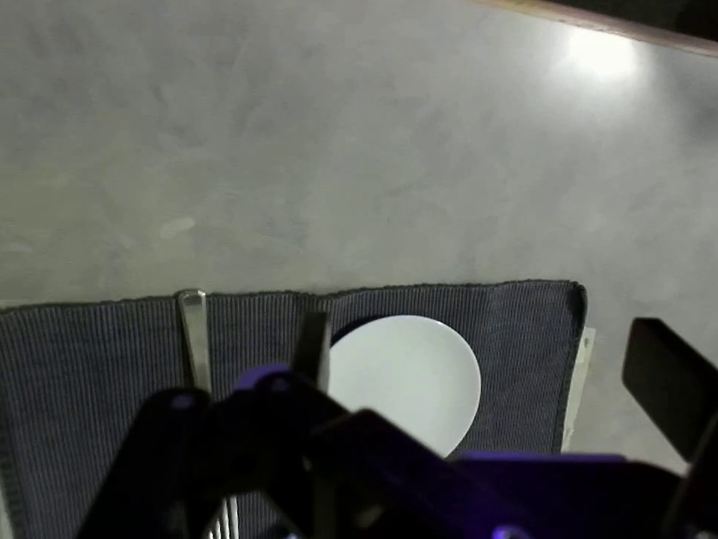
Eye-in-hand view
The surface at 110,174 is at a depth of 13 inches.
In this image, the depth of the surface at 565,25 is roughly 14 inches.
From where the picture was taken, the surface at 603,35 is about 15 inches away.
Depth comparison of the surface at 592,211 and the surface at 137,192: the farther is the surface at 592,211.
Taking depth into account, the surface at 592,211 and the surface at 565,25 are 5 inches apart.
Of the surface at 52,134 and the surface at 495,150, the lower depth value goes to the surface at 52,134.
The segment joining the surface at 603,35 and the surface at 137,192 has a length of 13 inches.
The Euclidean distance from the surface at 52,134 to the surface at 495,150 measures 11 inches.
